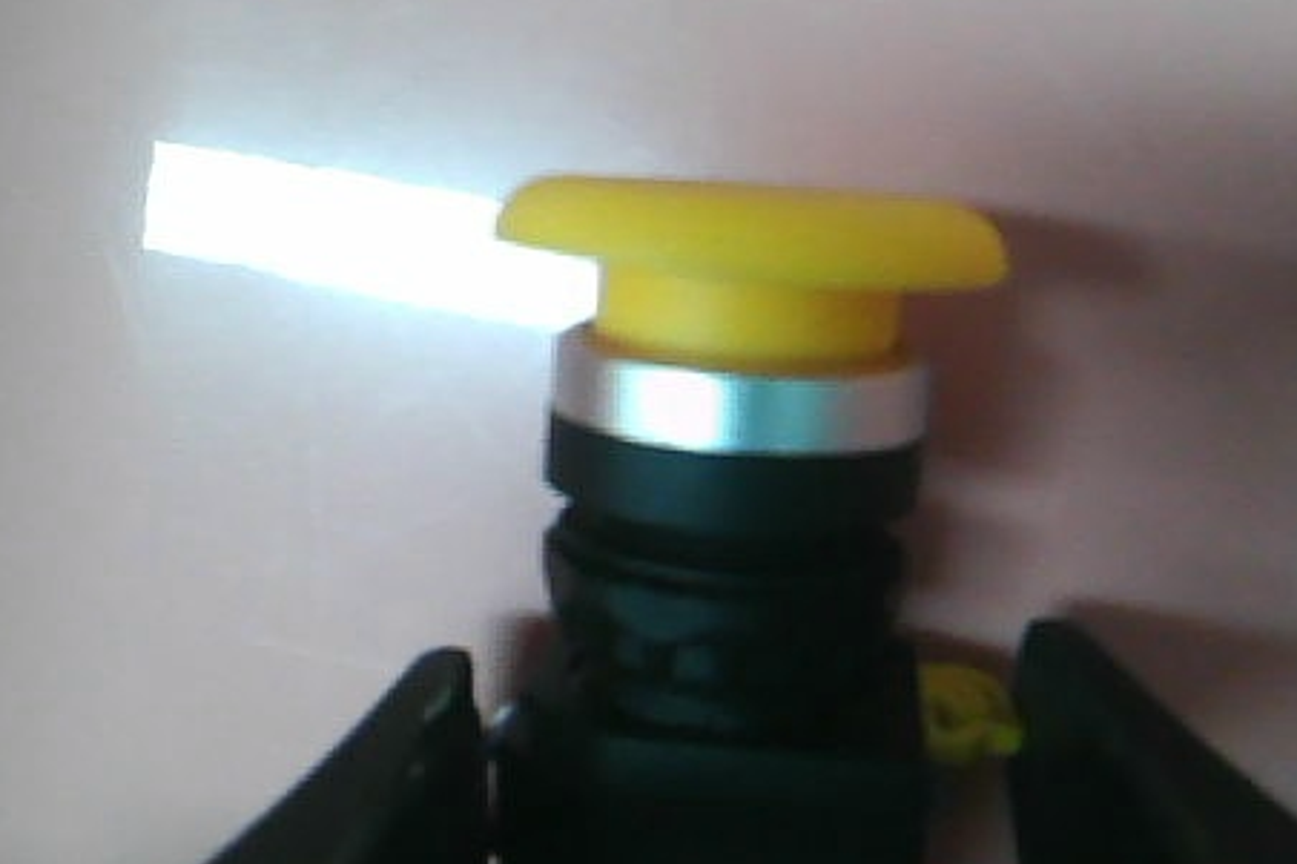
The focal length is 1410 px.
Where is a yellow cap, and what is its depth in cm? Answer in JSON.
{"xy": [736, 276], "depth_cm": 9.4}
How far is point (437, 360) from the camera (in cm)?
13.3
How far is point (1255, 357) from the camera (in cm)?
12.8
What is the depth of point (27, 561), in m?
0.137
